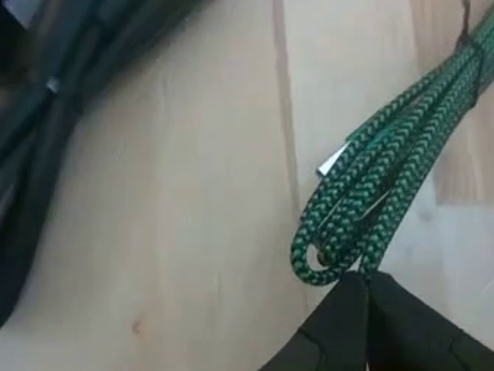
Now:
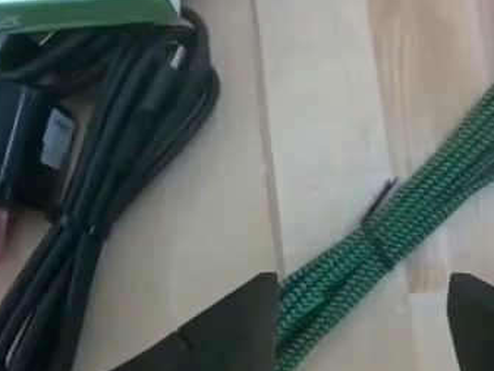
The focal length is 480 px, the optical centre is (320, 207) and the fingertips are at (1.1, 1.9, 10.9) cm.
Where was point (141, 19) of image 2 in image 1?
out of view
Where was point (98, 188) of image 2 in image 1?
[79, 44]
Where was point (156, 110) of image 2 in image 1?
out of view
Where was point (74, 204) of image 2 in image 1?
[47, 60]
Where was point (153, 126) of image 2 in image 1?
out of view
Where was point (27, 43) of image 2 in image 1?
out of view
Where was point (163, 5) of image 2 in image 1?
out of view
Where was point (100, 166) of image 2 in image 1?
[84, 16]
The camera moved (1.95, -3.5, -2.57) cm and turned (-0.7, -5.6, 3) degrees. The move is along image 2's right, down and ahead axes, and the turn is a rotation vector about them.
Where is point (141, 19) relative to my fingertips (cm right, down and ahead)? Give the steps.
Same point in image 1: out of view, so can't triangulate
Estimated depth ≈ 15.6 cm
Right of the camera = (x - centre x) · depth / focal length = (141 - 320) · 15.6 / 480 = -5.8 cm
Down from the camera = (y - centre y) · depth / focal length = (19 - 207) · 15.6 / 480 = -6.1 cm
From the fingertips = (right, down, depth) - fingertips = (-5.8, -6.1, 15.6) - (1.1, 1.9, 10.9) = (-6.9, -8.0, 4.7) cm
Would the fingertips close on that exact spot? no
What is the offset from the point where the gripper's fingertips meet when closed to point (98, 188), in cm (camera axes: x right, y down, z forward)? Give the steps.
Same point in image 1: (79, 44)
Lens distortion: small
Corrected for the turn = (79, 44) rotated by (0.7, 5.6, -3) degrees = (126, 56)
Parallax in y = 56 - 188 = -132 px
Pixels from centre = 56 - 207 = -151 px
Depth = (focal length · move down - pixels from centre · move ahead) / parallax = (480 · (-3.5) - (-151) · (-2.57)) / (-132) = (-1680 - 388.07) / (-132) = -2068.07 / (-132) = 15.7 cm
Right of the camera = (x - centre x) · depth / focal length = (98 - 320) · 15.7 / 480 = -7.3 cm
Down from the camera = (y - centre y) · depth / focal length = (188 - 207) · 15.7 / 480 = -0.6 cm
From the fingertips = (right, down, depth) - fingertips = (-7.3, -0.6, 15.7) - (1.1, 1.9, 10.9) = (-8.4, -2.5, 4.8) cm
Would the fingertips close on that exact spot? no
